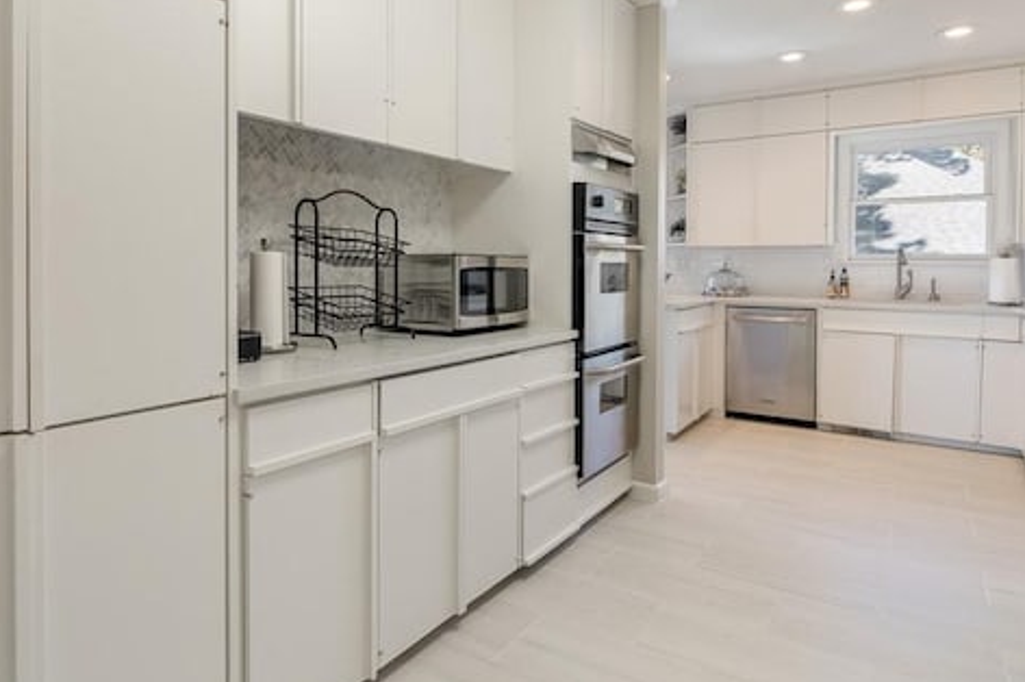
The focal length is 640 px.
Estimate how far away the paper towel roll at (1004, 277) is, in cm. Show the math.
Opposite edges: (1004, 256), (1004, 305)
Actual span ~ 31.7 cm
Apparent span = 305 - 256 = 49 px
Distance from the camera = focal length * actual span / apparent span = 640 * 31.7 / 49 = 414.0 cm
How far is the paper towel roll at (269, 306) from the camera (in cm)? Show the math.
Opposite edges: (267, 249), (269, 352)
Actual span ~ 31.2 cm
Apparent span = sqrt((269 - 267)**2 + (352 - 249)**2) = 103 px
Distance from the camera = focal length * actual span / apparent span = 640 * 31.2 / 103 = 193.9 cm
